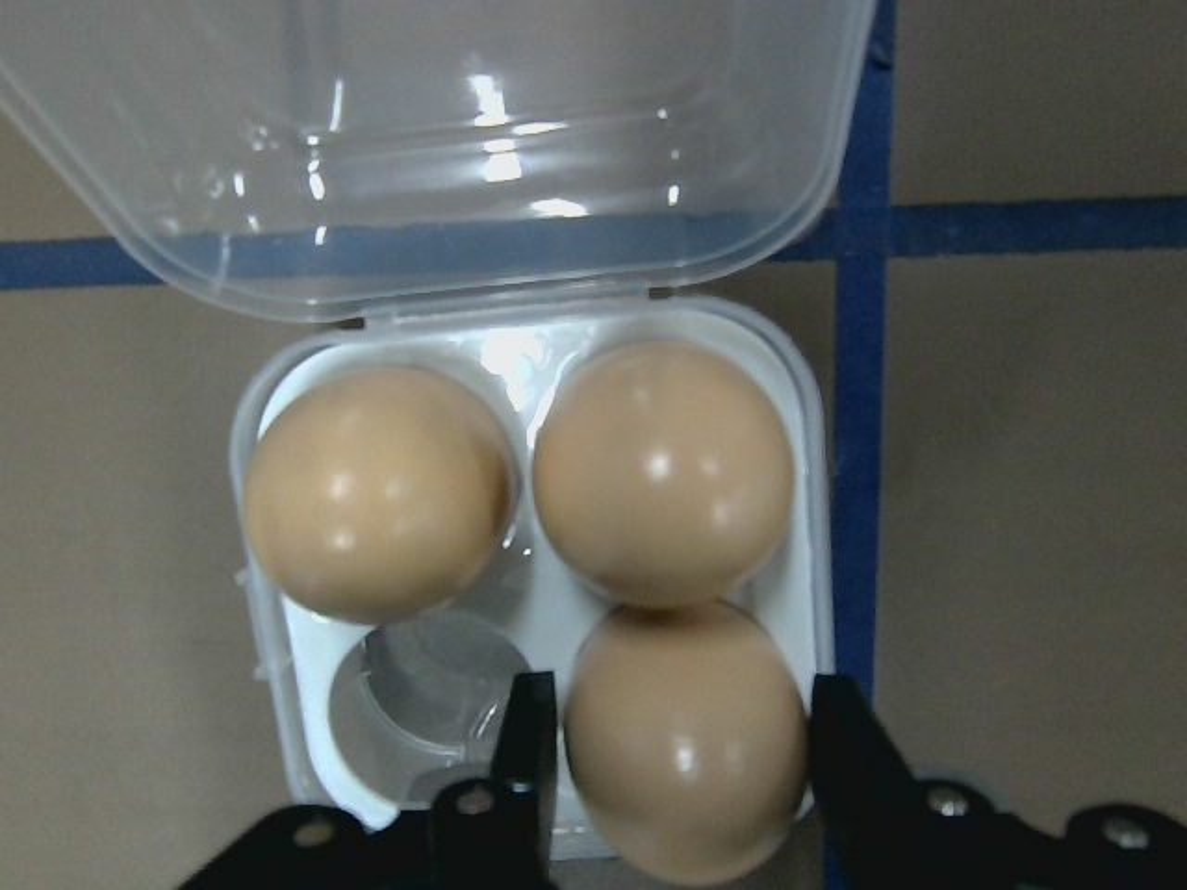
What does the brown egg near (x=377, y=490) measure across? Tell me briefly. About 0.040 meters across.
